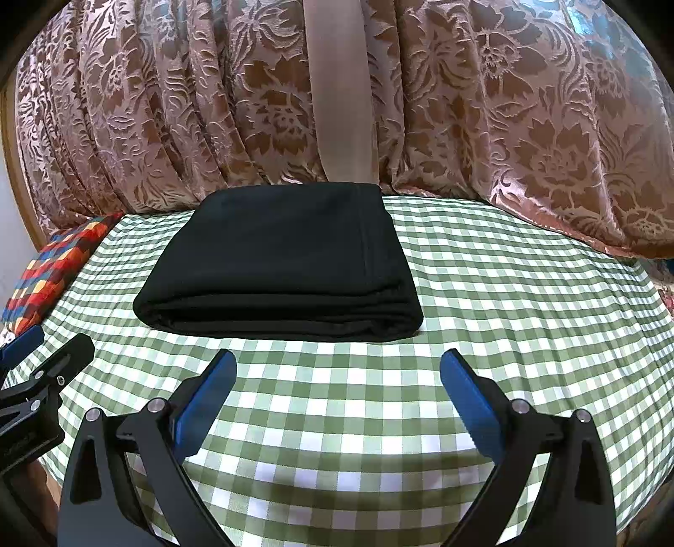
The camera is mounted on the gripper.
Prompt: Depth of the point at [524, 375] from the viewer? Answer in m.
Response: Depth: 0.181 m.

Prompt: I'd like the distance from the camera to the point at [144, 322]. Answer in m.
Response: It's 0.235 m away.

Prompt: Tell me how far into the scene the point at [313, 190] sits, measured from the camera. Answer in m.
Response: I'd estimate 0.320 m.

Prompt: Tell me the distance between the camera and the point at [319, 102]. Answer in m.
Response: It's roughly 0.328 m from the lens.

